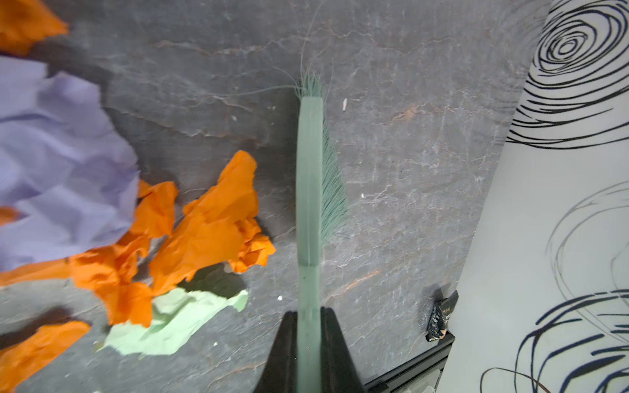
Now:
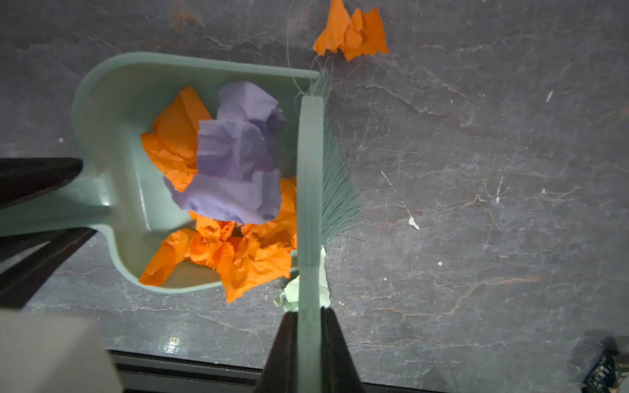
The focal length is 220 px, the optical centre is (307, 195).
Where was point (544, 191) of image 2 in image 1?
[363, 195]
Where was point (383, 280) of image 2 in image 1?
[213, 346]
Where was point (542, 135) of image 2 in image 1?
[347, 144]
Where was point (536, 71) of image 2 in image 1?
[325, 78]
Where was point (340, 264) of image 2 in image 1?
[134, 358]
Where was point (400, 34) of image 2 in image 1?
[114, 24]
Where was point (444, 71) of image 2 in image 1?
[211, 80]
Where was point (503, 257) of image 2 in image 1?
[342, 266]
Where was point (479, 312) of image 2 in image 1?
hidden
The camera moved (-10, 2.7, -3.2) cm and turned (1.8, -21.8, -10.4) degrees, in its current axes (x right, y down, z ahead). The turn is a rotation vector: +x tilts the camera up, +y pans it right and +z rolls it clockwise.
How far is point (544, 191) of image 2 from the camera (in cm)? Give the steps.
In image 1: (363, 195)
Lens distortion: small
Corrected for the turn = (363, 195) rotated by (-1.8, 21.8, 10.4) degrees = (465, 223)
Disparity in x = 465 - 544 = -79 px
Pixels from centre = 465 - 307 = 158 px
Depth = (focal length * move right - pixels from centre * move ahead) / disparity = (220 * (-10) - 158 * (-3.2)) / (-79) = (-2200 - (-505.6)) / (-79) = -1694.4 / (-79) = 21.4 cm
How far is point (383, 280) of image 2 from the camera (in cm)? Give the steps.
In image 1: (213, 346)
Lens distortion: small, but non-square pixels can throw off triangulation
Estimated depth ~ 21.9 cm
